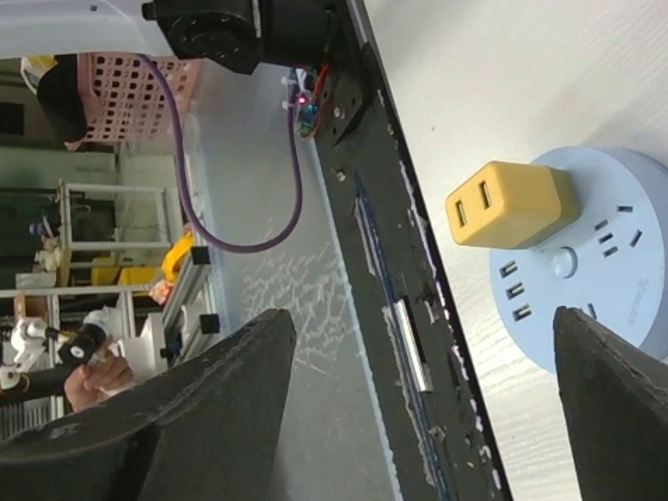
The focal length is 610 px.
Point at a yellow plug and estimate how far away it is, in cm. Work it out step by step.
Location: (514, 205)
Edges: (446, 205), (577, 205)
Size in the image = 577 - 446 = 131 px
Actual size ≈ 5.8 cm
Depth = focal length · actual size / size in the image = 610 · 5.8 / 131 = 27.0 cm
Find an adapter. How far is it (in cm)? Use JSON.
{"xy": [616, 265], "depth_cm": 25.8}
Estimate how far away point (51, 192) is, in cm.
465.0
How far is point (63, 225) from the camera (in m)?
4.43
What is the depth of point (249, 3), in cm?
46.2
